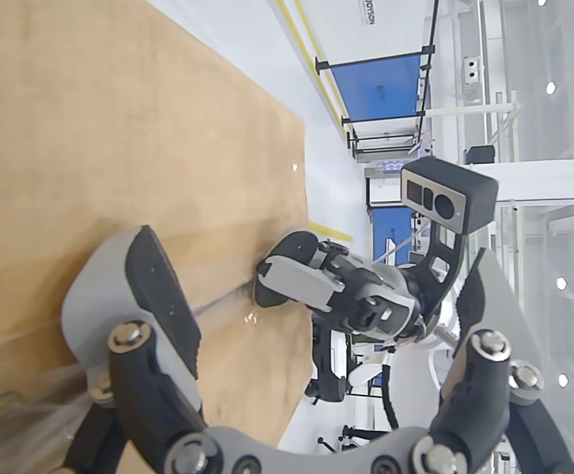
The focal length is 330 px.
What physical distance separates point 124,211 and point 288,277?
0.109 meters

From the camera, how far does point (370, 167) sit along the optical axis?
19.941 ft

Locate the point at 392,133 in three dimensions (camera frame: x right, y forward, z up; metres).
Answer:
(1.575, 4.848, 1.547)

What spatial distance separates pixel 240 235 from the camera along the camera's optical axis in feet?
0.647

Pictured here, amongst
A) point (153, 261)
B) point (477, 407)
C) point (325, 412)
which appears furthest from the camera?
point (325, 412)

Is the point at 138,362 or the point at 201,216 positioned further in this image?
the point at 201,216

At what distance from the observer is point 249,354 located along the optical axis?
206 mm

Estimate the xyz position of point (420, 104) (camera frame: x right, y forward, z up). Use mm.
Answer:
(1587, 3831, 1588)

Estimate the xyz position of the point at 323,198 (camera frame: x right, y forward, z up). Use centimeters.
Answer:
(40.0, 356.7, 41.6)

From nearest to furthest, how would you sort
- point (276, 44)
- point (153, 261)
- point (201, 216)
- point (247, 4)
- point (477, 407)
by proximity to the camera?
point (477, 407)
point (153, 261)
point (201, 216)
point (247, 4)
point (276, 44)

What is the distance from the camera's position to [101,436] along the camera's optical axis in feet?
0.257

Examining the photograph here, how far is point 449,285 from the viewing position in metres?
0.259

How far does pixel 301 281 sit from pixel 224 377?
2.75 inches

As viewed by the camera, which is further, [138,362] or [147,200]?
[147,200]

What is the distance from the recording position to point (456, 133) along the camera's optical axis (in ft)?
20.064

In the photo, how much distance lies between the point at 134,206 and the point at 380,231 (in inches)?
261.95

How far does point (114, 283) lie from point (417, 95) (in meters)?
4.206

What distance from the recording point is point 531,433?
65 mm

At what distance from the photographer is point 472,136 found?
6.041 m

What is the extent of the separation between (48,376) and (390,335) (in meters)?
0.206

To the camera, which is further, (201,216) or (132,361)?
(201,216)

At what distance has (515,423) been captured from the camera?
0.069 meters

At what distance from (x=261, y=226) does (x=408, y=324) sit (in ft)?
0.459
